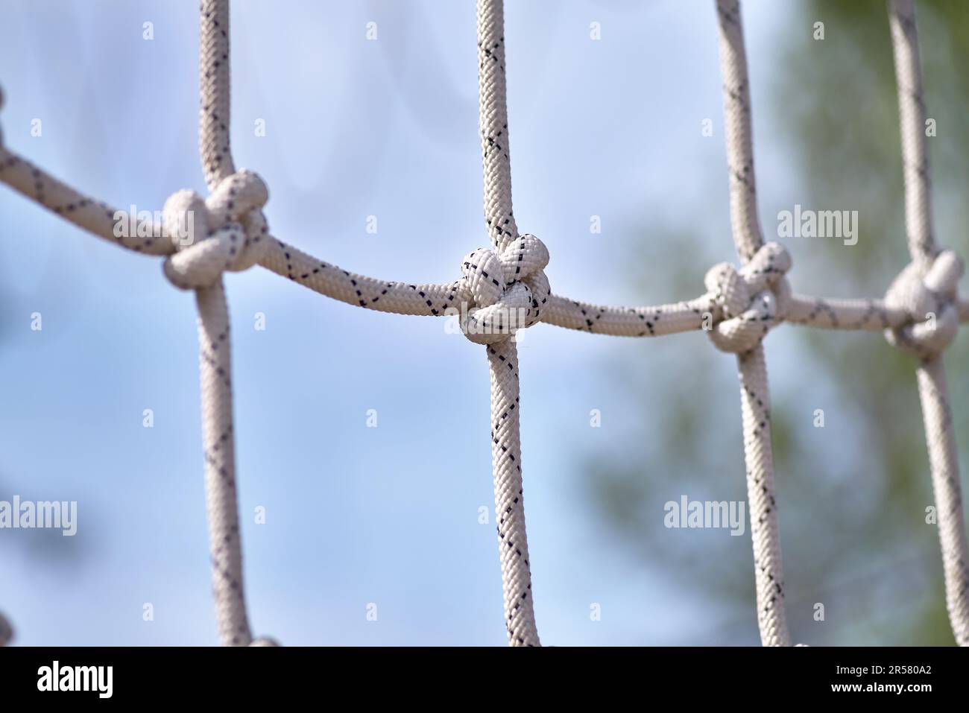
Measure the straight-line distance from the vertical rope at pixel (x=221, y=467) to the point at (x=738, y=108). [millimetres] Answer: 320 mm
Depth to the rope knot at pixel (x=216, y=231), please. [millimetres] Answer: 659 mm
Estimate the camera's range to the vertical rope at pixel (x=221, y=467). [millimetres] Answer: 648 mm
The point at (x=816, y=313) closer than 400 mm to the lens? Answer: nope
Now determine: the point at (x=241, y=253) or the point at (x=766, y=515), which is farther from the camera? Answer: the point at (x=766, y=515)
distance camera the point at (x=738, y=108)
[millimetres] Answer: 825 mm
What is the direct line distance between the rope knot at pixel (x=216, y=231) and the point at (x=241, y=253), in millimetres? Answer: 13 mm
